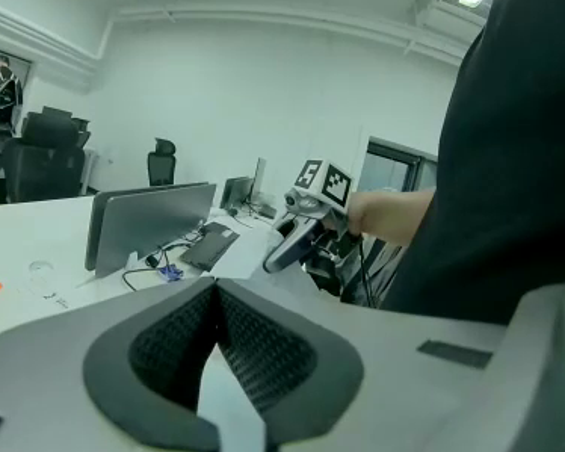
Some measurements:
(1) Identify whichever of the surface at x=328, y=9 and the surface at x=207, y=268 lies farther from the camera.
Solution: surface at x=328, y=9
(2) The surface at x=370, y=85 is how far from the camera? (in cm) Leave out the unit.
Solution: 232
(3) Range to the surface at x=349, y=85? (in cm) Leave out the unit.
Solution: 232
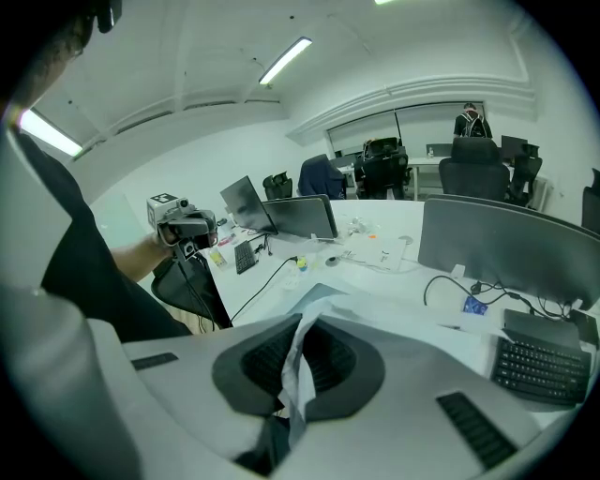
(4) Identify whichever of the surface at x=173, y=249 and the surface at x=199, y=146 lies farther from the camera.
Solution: surface at x=199, y=146
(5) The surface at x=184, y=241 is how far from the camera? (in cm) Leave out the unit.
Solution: 27
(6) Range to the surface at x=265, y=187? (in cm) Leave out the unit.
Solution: 213
